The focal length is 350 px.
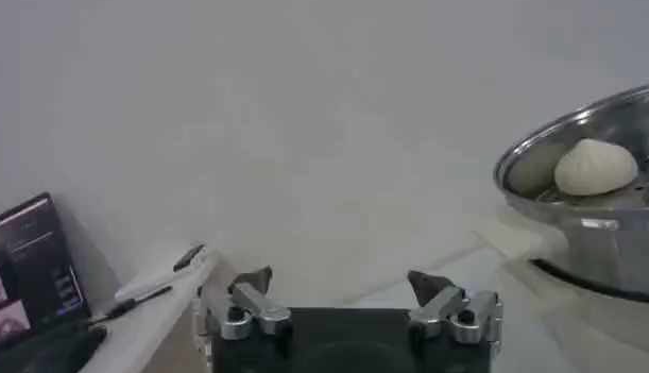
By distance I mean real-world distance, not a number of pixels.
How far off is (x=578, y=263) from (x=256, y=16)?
0.584 metres

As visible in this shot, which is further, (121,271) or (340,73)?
(121,271)

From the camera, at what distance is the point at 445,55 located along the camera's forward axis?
589mm

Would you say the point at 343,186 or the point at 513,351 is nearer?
the point at 513,351

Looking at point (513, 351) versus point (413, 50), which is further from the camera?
point (413, 50)

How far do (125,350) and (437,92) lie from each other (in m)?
0.607

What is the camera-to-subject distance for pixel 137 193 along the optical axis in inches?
27.71

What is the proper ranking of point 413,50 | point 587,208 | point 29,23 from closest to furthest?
point 587,208 → point 413,50 → point 29,23

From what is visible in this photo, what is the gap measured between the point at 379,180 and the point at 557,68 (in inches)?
13.56

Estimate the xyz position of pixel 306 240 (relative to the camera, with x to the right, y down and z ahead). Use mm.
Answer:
(-35, 105, 678)

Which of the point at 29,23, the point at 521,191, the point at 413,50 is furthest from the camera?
the point at 29,23

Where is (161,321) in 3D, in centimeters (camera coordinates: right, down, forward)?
(-23.1, 19.2, 49.4)

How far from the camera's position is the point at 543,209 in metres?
0.282

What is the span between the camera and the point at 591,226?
24.7 centimetres

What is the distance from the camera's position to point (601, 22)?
557 mm

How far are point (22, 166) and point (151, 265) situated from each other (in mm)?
329

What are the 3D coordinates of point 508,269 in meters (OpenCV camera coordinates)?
(0.193, 0.087, 0.362)

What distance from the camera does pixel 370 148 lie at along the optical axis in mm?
632

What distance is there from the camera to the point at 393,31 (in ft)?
1.936

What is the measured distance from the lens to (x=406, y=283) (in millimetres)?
651

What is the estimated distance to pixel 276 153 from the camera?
0.654 meters

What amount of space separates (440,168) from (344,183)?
173mm

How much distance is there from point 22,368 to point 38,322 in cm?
17.0
